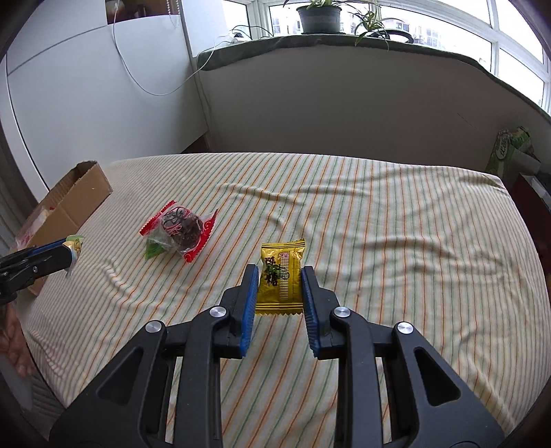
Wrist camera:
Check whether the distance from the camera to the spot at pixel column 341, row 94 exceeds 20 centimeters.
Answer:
Yes
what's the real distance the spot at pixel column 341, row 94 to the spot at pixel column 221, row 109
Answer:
Around 42.3 centimeters
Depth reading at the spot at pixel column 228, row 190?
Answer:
Around 23.8 centimeters
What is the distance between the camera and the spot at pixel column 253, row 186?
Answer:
Around 23.7 centimeters
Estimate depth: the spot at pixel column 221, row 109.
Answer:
Around 68.6 centimeters
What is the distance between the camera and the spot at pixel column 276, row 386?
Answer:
Around 9.7 centimeters
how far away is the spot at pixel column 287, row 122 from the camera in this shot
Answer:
Around 64.6 centimeters
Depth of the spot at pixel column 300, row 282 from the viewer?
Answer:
Around 11.2 centimeters
